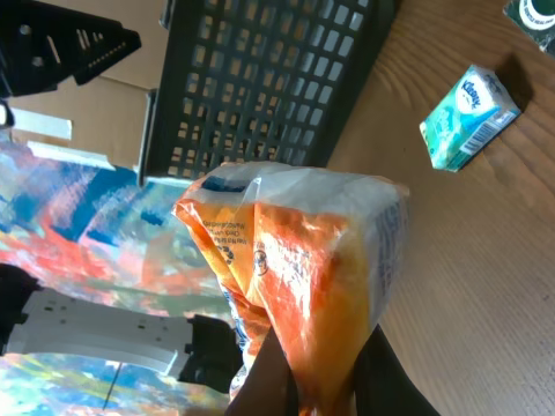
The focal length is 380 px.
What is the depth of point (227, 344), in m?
0.53
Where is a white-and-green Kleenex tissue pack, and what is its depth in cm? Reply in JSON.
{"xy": [476, 110], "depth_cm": 28.3}
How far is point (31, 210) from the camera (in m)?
0.95
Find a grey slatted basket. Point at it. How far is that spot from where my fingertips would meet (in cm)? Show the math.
Where the fingertips would meet: at (312, 343), depth ≈ 9.5 cm
Grey slatted basket: at (268, 58), depth ≈ 49.3 cm
Ahead = object depth − fingertip depth = 49.3 − 9.5 = 39.8 cm
Right of the fingertips ≈ -5.8 cm
Down from the fingertips ≈ -22.9 cm
Straight-line distance = √(ahead² + right² + down²) = √(39.8² + (-5.8)² + (-22.9)²) = 46.3 cm
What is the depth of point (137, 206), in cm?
100.6
